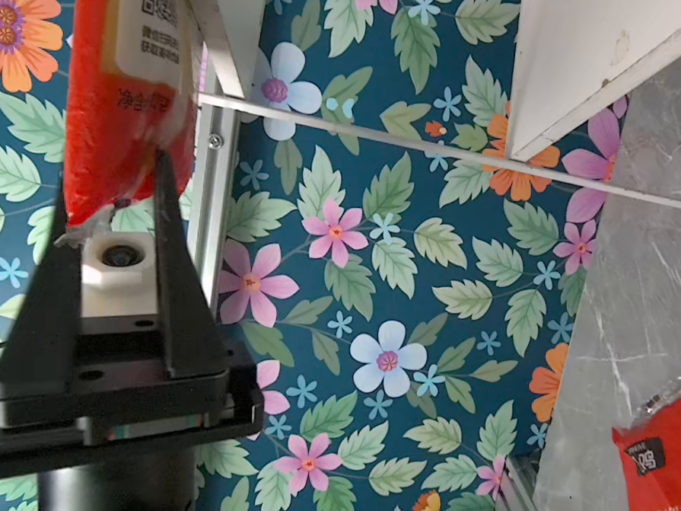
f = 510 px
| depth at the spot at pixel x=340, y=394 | 60.7 centimeters. |
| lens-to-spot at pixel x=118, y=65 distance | 16.9 centimeters. |
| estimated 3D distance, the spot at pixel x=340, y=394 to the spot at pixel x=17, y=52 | 44.7 centimeters. |
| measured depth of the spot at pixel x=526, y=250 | 57.3 centimeters. |
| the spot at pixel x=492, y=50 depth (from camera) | 53.2 centimeters. |
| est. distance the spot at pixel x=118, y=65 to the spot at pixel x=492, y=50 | 45.7 centimeters. |
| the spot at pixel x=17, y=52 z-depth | 53.3 centimeters. |
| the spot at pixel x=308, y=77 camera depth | 53.7 centimeters. |
